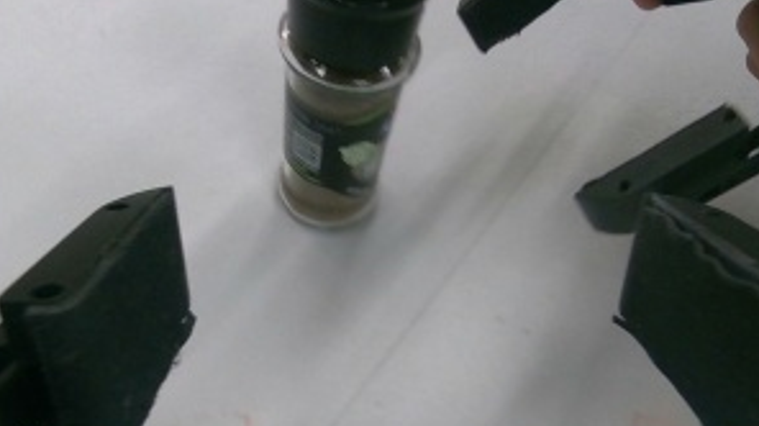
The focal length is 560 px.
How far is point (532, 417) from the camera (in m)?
0.198
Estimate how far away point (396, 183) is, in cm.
23.8
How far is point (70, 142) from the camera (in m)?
0.224
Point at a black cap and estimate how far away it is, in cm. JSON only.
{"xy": [355, 3], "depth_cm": 13.5}
